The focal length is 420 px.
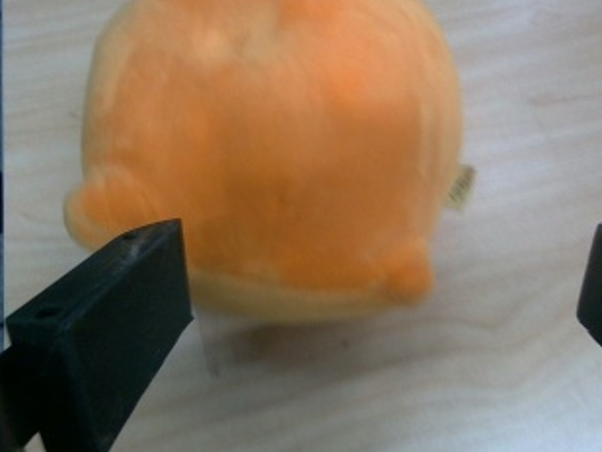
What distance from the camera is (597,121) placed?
214 mm

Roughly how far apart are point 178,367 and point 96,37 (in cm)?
19.2

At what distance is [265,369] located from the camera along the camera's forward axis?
178 mm

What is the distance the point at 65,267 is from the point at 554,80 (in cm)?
27.0

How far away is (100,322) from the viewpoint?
6.9cm

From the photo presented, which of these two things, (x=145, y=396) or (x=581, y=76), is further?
(x=581, y=76)

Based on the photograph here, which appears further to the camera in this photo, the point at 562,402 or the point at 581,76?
the point at 581,76

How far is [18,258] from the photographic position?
0.203 m

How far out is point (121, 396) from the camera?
2.88 inches

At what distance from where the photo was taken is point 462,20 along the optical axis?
0.807 feet

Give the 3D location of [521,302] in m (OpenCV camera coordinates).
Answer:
(0.099, 0.035, 0.180)

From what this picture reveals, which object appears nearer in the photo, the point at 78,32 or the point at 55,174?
the point at 55,174

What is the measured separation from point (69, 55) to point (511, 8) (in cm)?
26.2

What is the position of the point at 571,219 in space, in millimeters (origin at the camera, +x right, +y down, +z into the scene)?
(133, -3, 194)

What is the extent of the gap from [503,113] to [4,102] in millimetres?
265

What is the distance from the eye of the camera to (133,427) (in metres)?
0.173

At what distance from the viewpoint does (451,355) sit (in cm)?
17.4
